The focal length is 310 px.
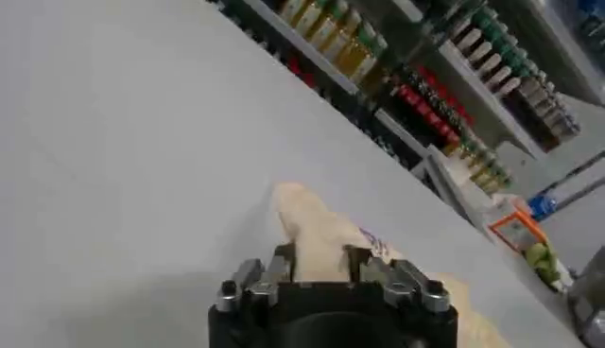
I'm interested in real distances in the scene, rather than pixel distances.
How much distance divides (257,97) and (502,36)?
1.307m

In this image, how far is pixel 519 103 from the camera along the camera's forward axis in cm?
140.0

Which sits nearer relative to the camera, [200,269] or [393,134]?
[200,269]

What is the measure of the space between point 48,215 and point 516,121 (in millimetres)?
1723

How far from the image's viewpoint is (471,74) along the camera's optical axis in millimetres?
1286

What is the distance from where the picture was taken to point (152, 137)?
207 millimetres

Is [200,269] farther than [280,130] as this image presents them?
No

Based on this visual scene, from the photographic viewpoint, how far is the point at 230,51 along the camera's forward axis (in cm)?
40.5

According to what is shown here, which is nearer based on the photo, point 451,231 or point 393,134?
point 451,231

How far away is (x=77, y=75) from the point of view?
0.197 m

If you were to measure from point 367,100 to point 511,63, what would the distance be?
2.087 ft

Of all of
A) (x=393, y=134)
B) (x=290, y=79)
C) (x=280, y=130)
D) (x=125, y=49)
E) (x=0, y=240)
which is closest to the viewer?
(x=0, y=240)

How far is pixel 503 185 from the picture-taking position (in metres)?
1.586

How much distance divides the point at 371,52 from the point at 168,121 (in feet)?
3.912

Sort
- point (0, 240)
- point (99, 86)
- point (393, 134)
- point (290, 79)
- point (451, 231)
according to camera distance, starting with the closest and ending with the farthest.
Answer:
point (0, 240), point (99, 86), point (290, 79), point (451, 231), point (393, 134)

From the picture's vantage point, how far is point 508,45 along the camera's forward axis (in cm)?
125.7

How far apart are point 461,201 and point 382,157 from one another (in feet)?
1.723

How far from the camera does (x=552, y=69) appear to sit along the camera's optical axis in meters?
1.529

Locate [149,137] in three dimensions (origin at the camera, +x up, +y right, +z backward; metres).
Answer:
(0.027, -0.101, -0.205)

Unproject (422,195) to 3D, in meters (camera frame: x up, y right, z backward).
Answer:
(-0.033, 0.229, -0.603)

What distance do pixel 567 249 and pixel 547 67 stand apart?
1981 mm

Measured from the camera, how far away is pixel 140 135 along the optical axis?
20.1 centimetres

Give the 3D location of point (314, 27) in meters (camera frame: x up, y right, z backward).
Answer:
(0.579, 0.041, -1.199)
